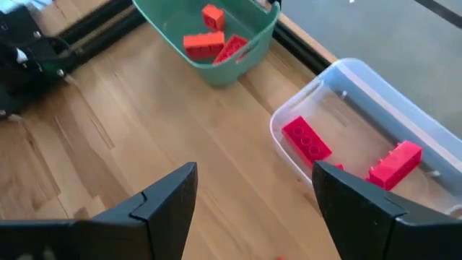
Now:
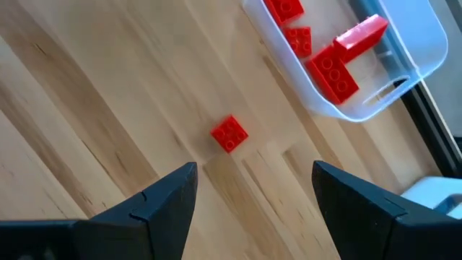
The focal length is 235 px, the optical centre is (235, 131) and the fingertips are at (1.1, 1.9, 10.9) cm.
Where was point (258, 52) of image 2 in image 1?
[297, 190]
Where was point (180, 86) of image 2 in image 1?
[231, 232]
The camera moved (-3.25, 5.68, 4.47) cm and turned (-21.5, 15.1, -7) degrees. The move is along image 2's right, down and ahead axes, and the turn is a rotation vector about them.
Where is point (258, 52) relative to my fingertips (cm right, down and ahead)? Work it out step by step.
Match in image 1: (297, 190)
Lens distortion: small
Corrected for the turn = (297, 190) rotated by (21.5, -15.1, 7) degrees = (231, 103)
Disparity in y = 103 - 52 = 51 px
Pixels from centre = 103 - 131 = -28 px
Depth = (focal length * move down - pixels from centre * move ahead) / disparity = (235 * 5.68 - (-28) * 4.47) / 51 = (1334.8 - (-125.16)) / 51 = 1459.96 / 51 = 28.6 cm
Right of the camera = (x - centre x) * depth / focal length = (258 - 235) * 28.6 / 235 = 2.8 cm
Down from the camera = (y - centre y) * depth / focal length = (52 - 131) * 28.6 / 235 = -9.6 cm
From the fingertips = (right, down, depth) - fingertips = (2.8, -9.6, 28.6) - (1.1, 1.9, 10.9) = (1.7, -11.5, 17.7) cm
Between the fingers? no
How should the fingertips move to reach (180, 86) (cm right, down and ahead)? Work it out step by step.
Match in image 1: (231, 232)
Lens distortion: small
Corrected for the turn = (231, 232) rotated by (21.5, -15.1, 7) degrees = (163, 135)
Disparity in y = 135 - 86 = 49 px
Pixels from centre = 135 - 131 = 4 px
Depth = (focal length * move down - pixels from centre * move ahead) / disparity = (235 * 5.68 - 4 * 4.47) / 49 = (1334.8 - 17.88) / 49 = 1316.92 / 49 = 26.9 cm
Right of the camera = (x - centre x) * depth / focal length = (180 - 235) * 26.9 / 235 = -6.3 cm
Down from the camera = (y - centre y) * depth / focal length = (86 - 131) * 26.9 / 235 = -5.2 cm
From the fingertips = (right, down, depth) - fingertips = (-6.3, -5.2, 26.9) - (1.1, 1.9, 10.9) = (-7.4, -7.1, 16.0) cm
Between the fingers? no
